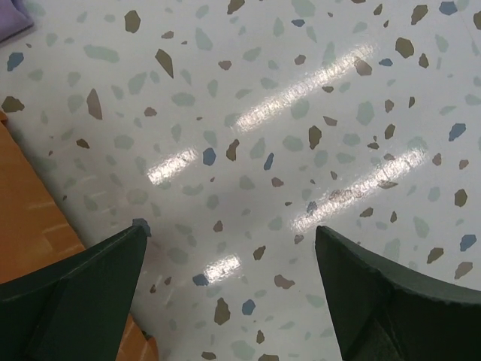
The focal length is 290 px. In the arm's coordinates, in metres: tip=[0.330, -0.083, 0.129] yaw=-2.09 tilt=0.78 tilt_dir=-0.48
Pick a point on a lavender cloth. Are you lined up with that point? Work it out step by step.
Lavender cloth: pixel (16, 19)
Spot straight below the gripper: (239, 202)
Offset right in the picture ~ -0.185 m
Offset up in the picture ~ 0.153 m
Picture right, in the arm's axes = (cos(yaw), sin(yaw)) = (cos(-2.09), sin(-2.09)) = (-0.496, -0.868)
Picture up, in the arm's axes = (-sin(yaw), cos(yaw)) = (0.868, -0.496)
Move = offset right * picture right + offset up * picture up = -0.185 * (-0.496, -0.868) + 0.153 * (0.868, -0.496) = (0.225, 0.085) m
Target = tip + move = (0.330, -0.083) + (0.225, 0.085) = (0.555, 0.002) m
Length of the move = sqrt(0.225**2 + 0.085**2) = 0.241 m
Lined up (within 0.02 m)? 0.241 >= 0.02, so no
